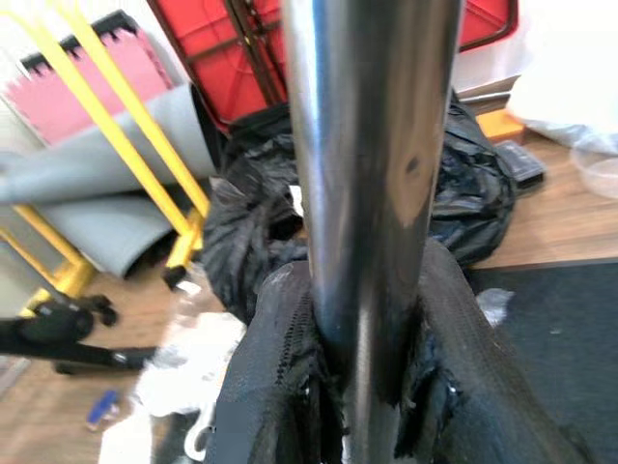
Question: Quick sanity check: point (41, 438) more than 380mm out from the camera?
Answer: yes

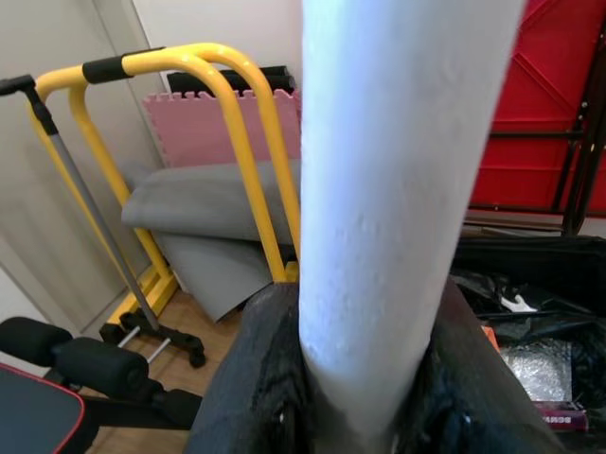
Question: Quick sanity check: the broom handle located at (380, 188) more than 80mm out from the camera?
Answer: no

